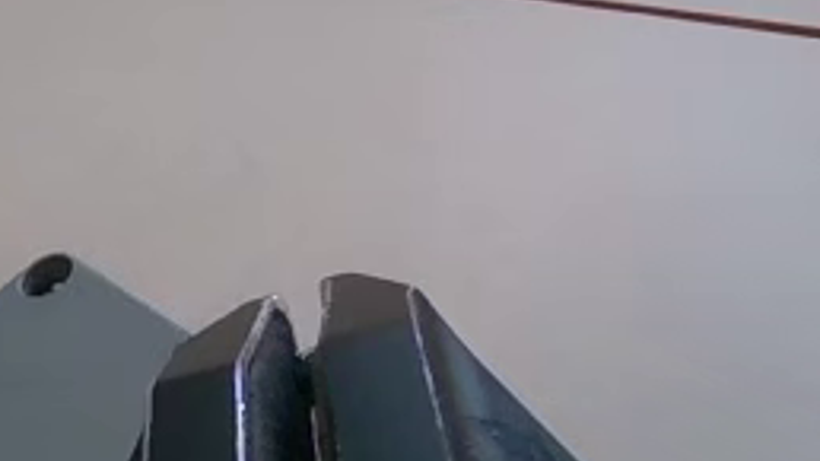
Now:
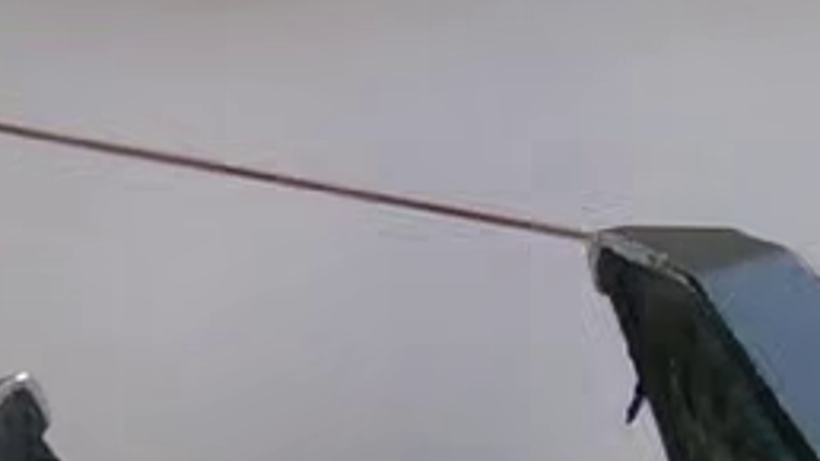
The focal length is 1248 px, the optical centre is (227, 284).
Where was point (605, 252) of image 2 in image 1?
on the gripper
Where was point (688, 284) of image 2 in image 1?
on the gripper
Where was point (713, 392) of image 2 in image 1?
on the gripper
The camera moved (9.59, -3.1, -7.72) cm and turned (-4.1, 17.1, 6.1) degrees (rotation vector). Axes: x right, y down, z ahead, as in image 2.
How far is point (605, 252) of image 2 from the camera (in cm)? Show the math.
In image 1: it moves with the camera, so can't triangulate
Depth ≈ 10.2 cm
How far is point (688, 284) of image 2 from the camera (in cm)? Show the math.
In image 1: it moves with the camera, so can't triangulate
Depth ≈ 8.0 cm
